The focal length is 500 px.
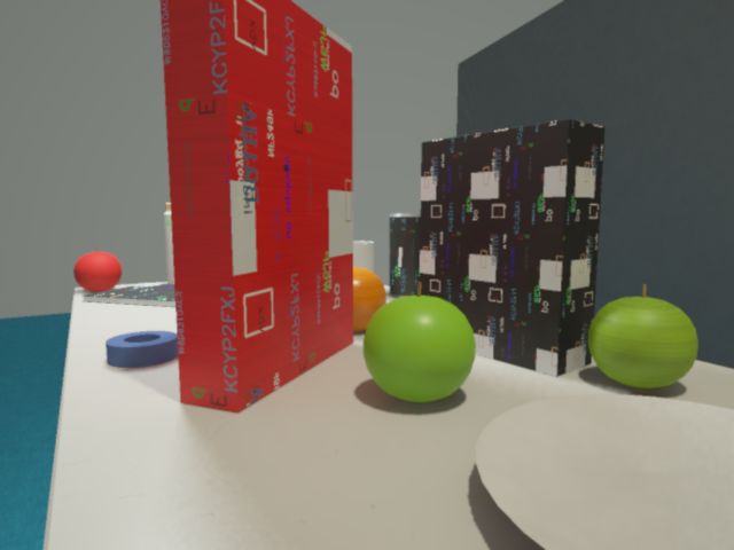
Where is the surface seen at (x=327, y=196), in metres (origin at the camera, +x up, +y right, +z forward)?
(0.071, -0.036, 0.446)

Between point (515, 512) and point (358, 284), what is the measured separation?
1.187 feet

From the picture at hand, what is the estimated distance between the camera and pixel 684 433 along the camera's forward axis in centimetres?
28.4

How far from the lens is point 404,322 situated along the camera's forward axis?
33.2cm

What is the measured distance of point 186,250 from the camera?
1.104ft

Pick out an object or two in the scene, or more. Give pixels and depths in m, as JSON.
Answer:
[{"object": "can", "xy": [404, 254], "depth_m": 0.774}, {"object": "box", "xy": [516, 238], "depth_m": 0.429}]

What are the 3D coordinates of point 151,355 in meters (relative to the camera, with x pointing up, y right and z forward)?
(-0.072, -0.192, 0.442)

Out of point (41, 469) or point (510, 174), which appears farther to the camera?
point (41, 469)

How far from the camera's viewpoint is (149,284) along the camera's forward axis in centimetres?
87.3

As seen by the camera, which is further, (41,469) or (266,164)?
(41,469)

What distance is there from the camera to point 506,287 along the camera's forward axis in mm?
441

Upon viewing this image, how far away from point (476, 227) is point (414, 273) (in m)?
0.322

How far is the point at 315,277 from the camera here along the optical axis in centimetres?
43.3

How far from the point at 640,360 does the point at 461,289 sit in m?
0.170

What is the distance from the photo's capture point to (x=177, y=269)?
341 mm

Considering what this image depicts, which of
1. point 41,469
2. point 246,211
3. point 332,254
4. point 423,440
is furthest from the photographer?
point 41,469

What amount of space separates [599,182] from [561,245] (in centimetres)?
7.4

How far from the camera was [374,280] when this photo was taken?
0.553 meters
